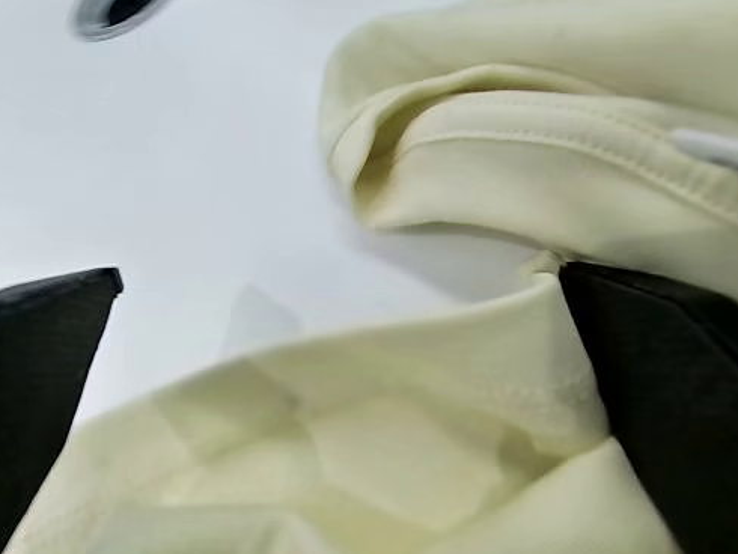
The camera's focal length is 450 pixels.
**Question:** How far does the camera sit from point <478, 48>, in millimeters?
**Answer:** Around 102 millimeters.

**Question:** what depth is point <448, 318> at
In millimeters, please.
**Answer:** Around 86 millimeters.

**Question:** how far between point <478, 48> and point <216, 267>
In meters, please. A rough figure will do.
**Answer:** Around 0.10 meters.

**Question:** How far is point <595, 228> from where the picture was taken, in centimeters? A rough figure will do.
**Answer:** Around 8 centimeters.

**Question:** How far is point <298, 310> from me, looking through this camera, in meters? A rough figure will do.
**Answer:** Around 0.13 meters.

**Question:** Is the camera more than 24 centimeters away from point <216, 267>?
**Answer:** No.

